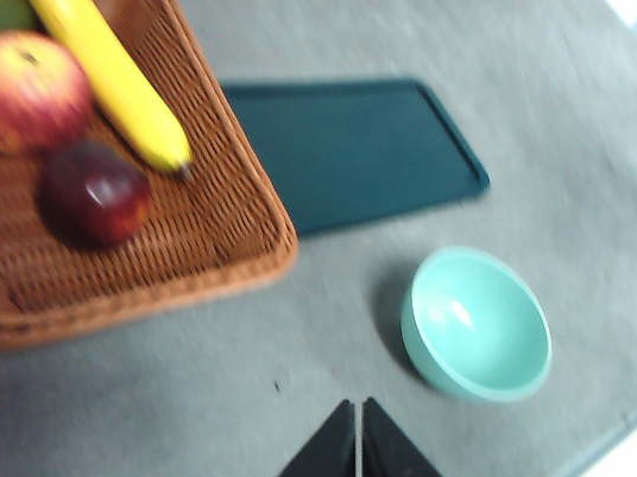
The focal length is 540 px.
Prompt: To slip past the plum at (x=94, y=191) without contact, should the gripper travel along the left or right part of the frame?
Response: Right

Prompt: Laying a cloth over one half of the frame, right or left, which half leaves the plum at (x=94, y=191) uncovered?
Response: Right

